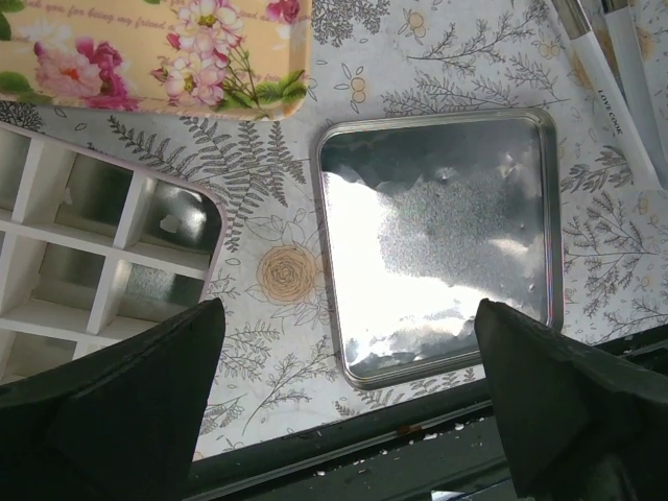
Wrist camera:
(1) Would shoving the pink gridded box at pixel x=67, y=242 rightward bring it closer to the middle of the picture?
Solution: yes
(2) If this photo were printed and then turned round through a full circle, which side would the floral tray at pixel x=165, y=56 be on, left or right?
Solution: left
